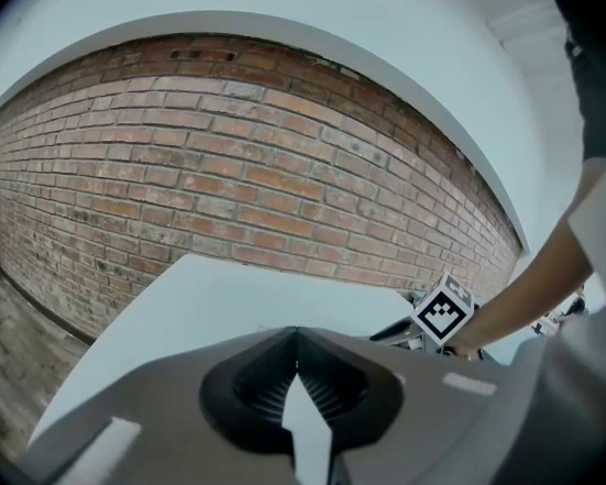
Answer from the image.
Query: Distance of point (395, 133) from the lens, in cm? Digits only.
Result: 47.9
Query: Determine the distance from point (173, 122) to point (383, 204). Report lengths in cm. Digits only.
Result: 71.0
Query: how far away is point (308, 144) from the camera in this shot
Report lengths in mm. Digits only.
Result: 441
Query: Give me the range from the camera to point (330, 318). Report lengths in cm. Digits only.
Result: 36.3
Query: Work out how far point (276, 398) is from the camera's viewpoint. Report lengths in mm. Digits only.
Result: 75
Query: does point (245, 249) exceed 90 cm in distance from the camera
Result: no
